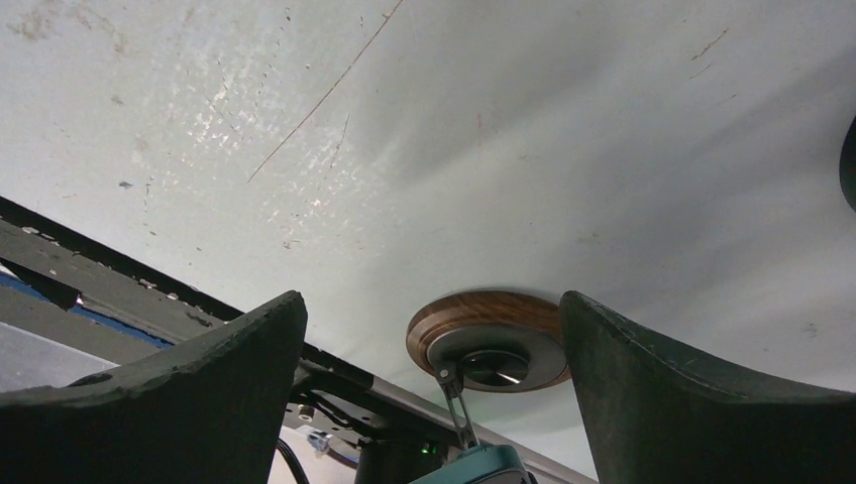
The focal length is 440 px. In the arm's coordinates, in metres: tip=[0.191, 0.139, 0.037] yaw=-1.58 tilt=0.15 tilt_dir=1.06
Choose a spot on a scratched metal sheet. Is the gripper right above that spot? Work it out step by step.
Scratched metal sheet: at (551, 146)
Going straight down, the gripper lands at: (440, 227)
Error right in the picture ≈ 0.036 m
Error up in the picture ≈ 0.040 m
Picture right, in the arm's axes = (cos(yaw), sin(yaw)) = (cos(-1.58), sin(-1.58)) = (-0.009, -1.000)
Picture up, in the arm's axes = (-sin(yaw), cos(yaw)) = (1.000, -0.009)
Move = error right × picture right + error up × picture up = 0.036 × (-0.009, -1.000) + 0.040 × (1.000, -0.009) = (0.040, -0.036) m
Goal = tip + move = (0.191, 0.139) + (0.040, -0.036) = (0.231, 0.103) m
Distance to move = √(0.040² + (-0.036)²) = 0.054 m
Lined up (within 0.02 m)? 0.054 ≥ 0.02, so no
